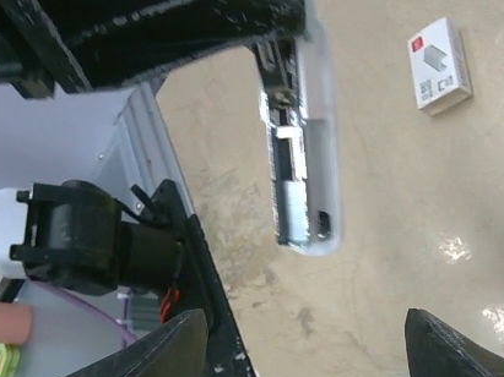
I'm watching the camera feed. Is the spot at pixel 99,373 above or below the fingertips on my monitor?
below
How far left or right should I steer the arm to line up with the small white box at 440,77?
right 3.3 inches
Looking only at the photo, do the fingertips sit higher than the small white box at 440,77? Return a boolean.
false
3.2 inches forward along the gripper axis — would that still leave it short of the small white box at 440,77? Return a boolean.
true
